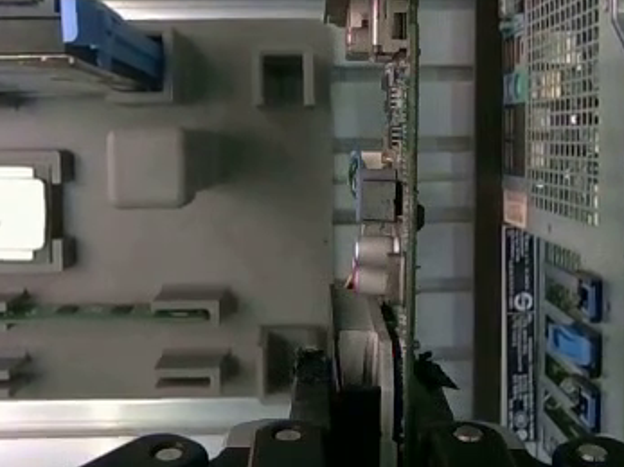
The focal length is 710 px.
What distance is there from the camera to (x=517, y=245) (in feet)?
1.25

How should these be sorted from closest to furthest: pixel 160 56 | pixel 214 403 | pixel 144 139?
pixel 144 139 → pixel 160 56 → pixel 214 403

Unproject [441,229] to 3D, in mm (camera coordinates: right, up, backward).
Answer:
(73, 3, -398)

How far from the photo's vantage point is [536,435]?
1.283 feet

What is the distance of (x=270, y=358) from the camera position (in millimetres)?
375

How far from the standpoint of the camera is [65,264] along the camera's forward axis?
386 mm

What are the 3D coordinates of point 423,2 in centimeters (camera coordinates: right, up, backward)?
(6.2, 12.9, -38.3)

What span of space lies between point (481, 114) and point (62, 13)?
0.743 feet

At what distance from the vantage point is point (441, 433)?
11.2cm

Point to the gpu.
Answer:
[394, 175]

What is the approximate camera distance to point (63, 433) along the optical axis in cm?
41.5

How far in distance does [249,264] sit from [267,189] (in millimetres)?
43

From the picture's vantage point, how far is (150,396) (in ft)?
1.31

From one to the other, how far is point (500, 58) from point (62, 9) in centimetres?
23.1

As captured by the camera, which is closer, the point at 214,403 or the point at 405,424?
the point at 405,424

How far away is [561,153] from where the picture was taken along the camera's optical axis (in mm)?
289

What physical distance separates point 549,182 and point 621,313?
0.280 ft

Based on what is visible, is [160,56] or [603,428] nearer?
[603,428]
